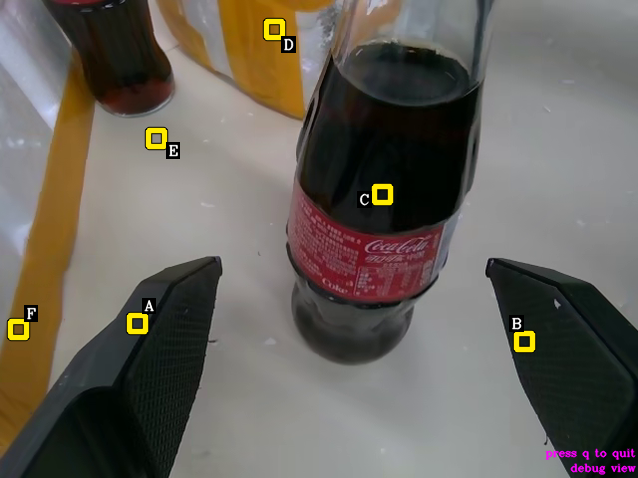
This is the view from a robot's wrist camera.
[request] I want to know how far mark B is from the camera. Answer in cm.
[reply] ~8.6 centimetres
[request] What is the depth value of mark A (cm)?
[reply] ~6.7 centimetres
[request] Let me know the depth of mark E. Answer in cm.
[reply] ~26.6 centimetres
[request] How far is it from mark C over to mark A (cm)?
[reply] ~6.2 centimetres
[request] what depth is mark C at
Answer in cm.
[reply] ~9.9 centimetres
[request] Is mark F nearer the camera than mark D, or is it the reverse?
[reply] mark F
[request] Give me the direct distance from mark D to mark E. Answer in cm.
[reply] ~10.8 centimetres
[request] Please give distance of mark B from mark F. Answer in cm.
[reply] ~19.2 centimetres
